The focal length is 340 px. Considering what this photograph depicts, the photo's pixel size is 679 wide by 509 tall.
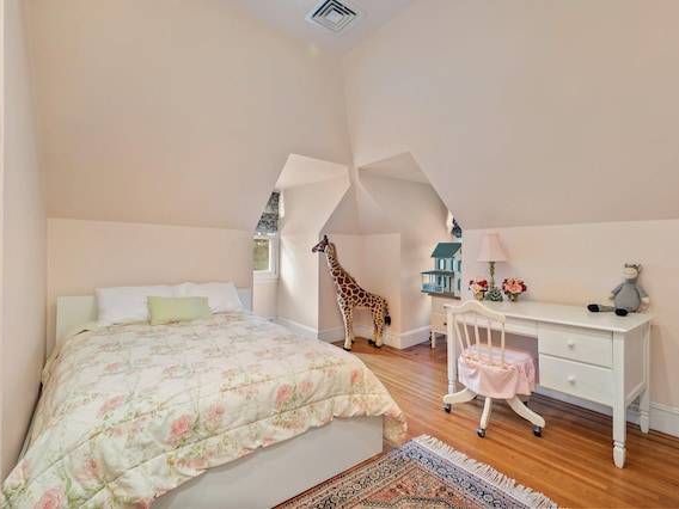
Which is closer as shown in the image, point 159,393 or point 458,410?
point 159,393

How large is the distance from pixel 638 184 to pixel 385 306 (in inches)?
108

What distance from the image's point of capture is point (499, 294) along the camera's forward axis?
2.95 meters

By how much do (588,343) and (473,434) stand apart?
0.95 metres

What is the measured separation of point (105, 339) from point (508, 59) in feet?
10.6

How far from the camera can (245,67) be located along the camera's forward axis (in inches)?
103

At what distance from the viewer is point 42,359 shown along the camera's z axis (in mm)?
2730

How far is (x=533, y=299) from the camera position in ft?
9.52

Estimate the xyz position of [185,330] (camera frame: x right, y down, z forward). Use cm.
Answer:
(-114, 57, 255)

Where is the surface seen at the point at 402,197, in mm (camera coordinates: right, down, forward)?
(786, -701, 4143)

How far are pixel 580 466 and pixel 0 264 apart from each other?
9.61 feet

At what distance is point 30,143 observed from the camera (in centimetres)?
212

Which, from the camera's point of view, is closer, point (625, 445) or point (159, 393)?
point (159, 393)

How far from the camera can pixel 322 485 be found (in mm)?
1810

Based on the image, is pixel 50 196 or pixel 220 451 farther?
pixel 50 196

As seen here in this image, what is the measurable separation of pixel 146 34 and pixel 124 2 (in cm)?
18

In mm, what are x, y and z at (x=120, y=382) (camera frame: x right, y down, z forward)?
(-1001, 590, 1585)

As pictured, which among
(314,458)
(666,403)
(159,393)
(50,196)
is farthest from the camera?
(50,196)

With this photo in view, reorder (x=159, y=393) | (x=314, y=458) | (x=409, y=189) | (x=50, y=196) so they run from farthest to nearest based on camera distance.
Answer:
(x=409, y=189)
(x=50, y=196)
(x=314, y=458)
(x=159, y=393)

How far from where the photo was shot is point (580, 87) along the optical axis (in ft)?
6.53

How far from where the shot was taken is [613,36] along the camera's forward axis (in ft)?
5.72

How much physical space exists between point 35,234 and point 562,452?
3.63 metres

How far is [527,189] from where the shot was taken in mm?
2689
